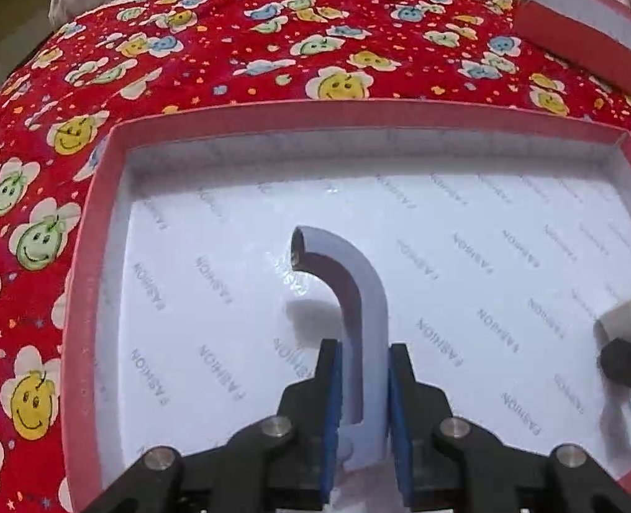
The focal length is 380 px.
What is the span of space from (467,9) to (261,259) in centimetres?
41.4

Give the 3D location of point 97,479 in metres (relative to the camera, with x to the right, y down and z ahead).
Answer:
(-0.070, 0.068, 0.089)

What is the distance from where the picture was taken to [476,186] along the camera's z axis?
0.17 m

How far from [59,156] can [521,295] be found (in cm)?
24.5

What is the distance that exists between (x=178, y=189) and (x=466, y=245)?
12.9cm

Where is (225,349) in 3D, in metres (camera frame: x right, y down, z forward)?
(-0.033, 0.033, 0.130)

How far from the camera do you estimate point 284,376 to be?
12.7cm

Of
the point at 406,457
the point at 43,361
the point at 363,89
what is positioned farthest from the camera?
the point at 363,89

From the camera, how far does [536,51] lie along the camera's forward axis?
11.44 inches

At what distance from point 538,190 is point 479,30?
257mm

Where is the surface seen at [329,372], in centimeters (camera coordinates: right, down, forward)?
(0.3, 3.2, 10.1)

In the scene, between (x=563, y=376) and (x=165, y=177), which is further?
(x=165, y=177)

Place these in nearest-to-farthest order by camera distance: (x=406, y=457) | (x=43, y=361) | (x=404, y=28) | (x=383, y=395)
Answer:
(x=406, y=457), (x=383, y=395), (x=43, y=361), (x=404, y=28)

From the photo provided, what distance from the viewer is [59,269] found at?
0.14 m

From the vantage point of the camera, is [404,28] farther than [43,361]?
Yes

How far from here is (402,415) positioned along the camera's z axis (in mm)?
84

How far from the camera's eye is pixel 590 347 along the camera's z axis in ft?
0.44

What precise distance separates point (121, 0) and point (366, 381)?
539 mm

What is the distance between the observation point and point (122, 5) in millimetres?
363

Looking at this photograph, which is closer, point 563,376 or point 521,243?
point 563,376

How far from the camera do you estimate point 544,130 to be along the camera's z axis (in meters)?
0.17

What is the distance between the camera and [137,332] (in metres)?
0.13

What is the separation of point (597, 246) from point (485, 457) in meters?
0.16
